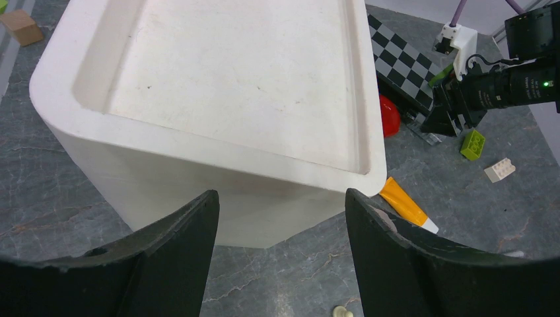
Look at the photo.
<question>Determine the left-right offset of the white bin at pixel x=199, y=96 from the fingertips. Reply in plain English.</question>
<answer>The side offset from the fingertips to the white bin works out to 0.052 m left.</answer>
<question>From the fingertips, how far forward (along the gripper axis) is the white bin? Reply in plain English.</question>
<answer>Measured along the approach axis, the fingertips are short of the white bin by 0.067 m.</answer>
